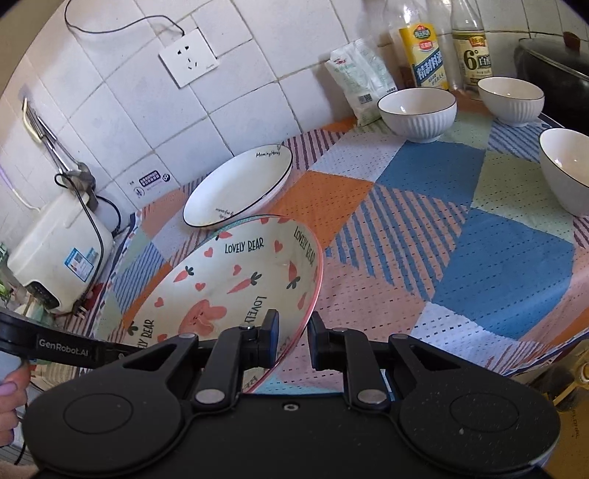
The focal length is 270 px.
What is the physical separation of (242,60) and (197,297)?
424 mm

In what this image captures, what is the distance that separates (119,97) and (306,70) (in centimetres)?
38.0

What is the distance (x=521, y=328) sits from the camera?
15.6 cm

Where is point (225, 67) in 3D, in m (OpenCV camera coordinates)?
(-0.118, -0.342, 0.402)

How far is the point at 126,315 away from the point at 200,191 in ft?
0.827

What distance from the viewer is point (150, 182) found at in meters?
0.572

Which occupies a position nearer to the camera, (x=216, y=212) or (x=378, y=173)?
(x=378, y=173)

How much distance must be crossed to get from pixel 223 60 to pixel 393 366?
520mm

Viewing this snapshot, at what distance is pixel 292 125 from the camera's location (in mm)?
495

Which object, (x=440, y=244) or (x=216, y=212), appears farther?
(x=216, y=212)

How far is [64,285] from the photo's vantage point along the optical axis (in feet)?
1.402

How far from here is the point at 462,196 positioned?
9.81 inches

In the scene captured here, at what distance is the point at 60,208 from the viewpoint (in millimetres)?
429

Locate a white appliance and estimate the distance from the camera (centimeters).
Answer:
[55, 254], 40.7 centimeters

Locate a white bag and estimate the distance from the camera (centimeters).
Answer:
(361,81), 37.8 centimeters

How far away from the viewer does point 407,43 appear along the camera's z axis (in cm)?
30.7

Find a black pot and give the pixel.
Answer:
[552, 55]

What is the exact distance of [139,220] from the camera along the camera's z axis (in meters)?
0.592

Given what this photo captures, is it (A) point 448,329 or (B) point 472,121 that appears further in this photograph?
(B) point 472,121

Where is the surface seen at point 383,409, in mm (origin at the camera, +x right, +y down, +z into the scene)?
(21, 35, 53)
